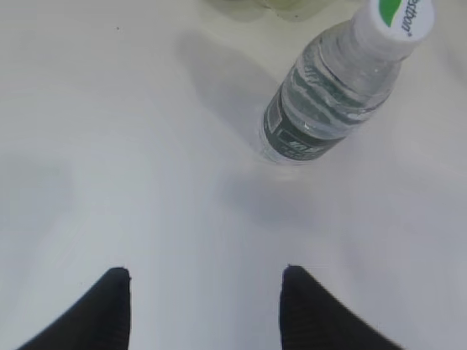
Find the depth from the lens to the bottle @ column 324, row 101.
~24.1 cm
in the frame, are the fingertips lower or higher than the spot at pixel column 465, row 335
Higher
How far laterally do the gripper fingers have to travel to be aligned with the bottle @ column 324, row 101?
Right by 7.0 cm
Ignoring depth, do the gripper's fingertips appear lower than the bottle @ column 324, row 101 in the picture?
Yes
